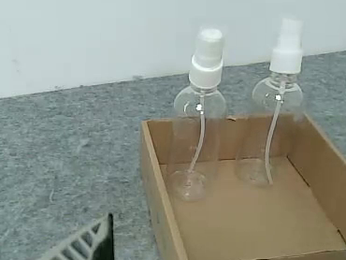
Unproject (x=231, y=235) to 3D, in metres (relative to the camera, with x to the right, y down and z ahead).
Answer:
(0.051, 0.092, 0.362)

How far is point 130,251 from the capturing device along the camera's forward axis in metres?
0.34

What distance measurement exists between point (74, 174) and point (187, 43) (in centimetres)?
27.3

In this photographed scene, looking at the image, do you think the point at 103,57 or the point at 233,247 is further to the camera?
the point at 103,57

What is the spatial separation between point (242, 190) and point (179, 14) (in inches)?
10.62

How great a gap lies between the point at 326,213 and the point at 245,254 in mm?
95

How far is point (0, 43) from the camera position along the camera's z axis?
501 millimetres

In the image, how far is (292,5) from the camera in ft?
2.04

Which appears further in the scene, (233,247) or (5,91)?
(5,91)

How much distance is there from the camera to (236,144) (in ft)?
1.42

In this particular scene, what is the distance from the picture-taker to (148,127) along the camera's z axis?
15.54 inches

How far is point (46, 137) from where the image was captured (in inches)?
17.86

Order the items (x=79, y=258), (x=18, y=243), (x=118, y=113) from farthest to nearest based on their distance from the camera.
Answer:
(x=118, y=113)
(x=18, y=243)
(x=79, y=258)

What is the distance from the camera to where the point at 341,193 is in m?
0.37

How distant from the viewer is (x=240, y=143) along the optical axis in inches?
17.02

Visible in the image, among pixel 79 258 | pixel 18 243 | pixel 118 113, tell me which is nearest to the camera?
pixel 79 258

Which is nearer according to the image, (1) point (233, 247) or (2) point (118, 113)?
(1) point (233, 247)

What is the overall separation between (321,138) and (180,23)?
0.26 metres

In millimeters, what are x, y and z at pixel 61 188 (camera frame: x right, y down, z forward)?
(-104, 55, 391)

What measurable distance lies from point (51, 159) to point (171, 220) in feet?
0.58

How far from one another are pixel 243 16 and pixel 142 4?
151 mm

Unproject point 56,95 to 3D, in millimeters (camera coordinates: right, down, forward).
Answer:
(-145, -42, 524)

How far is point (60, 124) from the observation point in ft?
1.56
